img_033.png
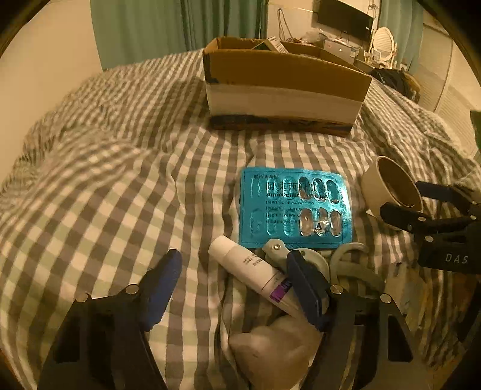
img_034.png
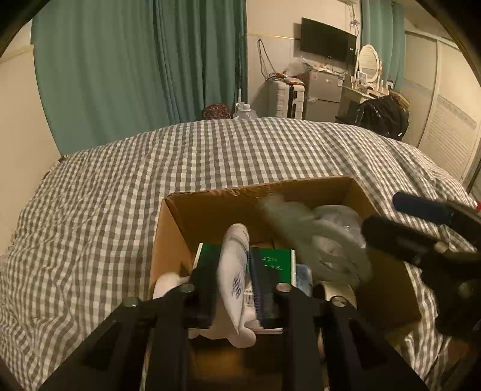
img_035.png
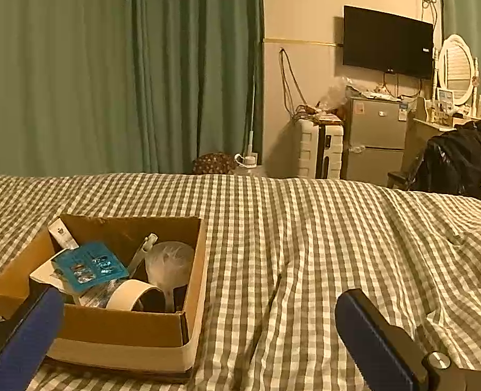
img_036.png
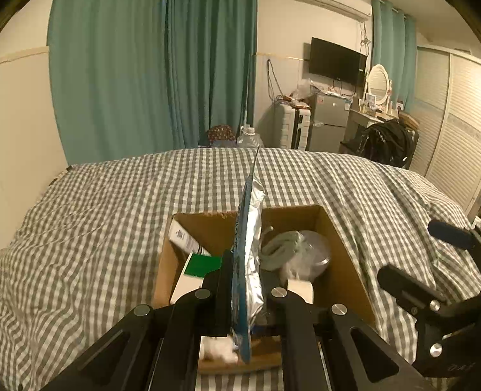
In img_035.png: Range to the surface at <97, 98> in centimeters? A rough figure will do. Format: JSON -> {"value_cm": 163}
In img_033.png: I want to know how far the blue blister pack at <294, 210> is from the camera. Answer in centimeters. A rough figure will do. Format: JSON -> {"value_cm": 14}
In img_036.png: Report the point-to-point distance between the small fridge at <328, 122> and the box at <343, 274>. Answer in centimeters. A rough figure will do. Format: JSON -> {"value_cm": 186}
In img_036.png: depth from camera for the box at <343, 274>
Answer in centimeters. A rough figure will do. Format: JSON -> {"value_cm": 20}
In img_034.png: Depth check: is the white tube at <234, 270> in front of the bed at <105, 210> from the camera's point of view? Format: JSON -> {"value": true}
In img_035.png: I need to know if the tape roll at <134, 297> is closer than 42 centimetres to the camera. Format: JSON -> {"value": true}
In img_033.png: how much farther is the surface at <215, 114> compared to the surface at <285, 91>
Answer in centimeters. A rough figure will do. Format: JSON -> {"value_cm": 3}
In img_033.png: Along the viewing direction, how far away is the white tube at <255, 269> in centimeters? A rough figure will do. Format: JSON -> {"value_cm": 12}
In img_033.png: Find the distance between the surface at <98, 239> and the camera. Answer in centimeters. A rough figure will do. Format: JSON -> {"value_cm": 9}
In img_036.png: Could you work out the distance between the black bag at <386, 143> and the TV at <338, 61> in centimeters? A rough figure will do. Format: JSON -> {"value_cm": 125}
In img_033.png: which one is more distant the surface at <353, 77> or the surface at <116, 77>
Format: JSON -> {"value": "surface at <116, 77>"}
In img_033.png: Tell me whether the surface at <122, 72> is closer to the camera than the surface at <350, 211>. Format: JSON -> {"value": false}
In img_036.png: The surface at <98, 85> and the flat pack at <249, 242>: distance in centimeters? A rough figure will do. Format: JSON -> {"value_cm": 110}
